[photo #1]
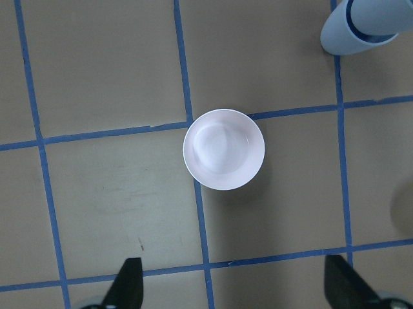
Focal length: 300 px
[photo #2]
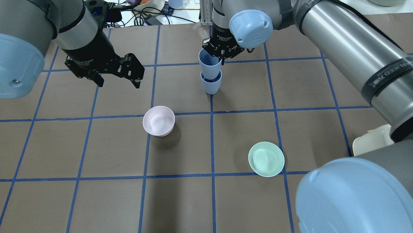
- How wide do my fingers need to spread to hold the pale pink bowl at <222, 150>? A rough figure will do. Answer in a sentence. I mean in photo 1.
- Width-wise, the pale pink bowl at <222, 150> comes in at 12 centimetres.
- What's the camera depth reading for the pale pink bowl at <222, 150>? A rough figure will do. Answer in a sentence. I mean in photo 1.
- The camera is separated from the pale pink bowl at <222, 150> by 48 centimetres.
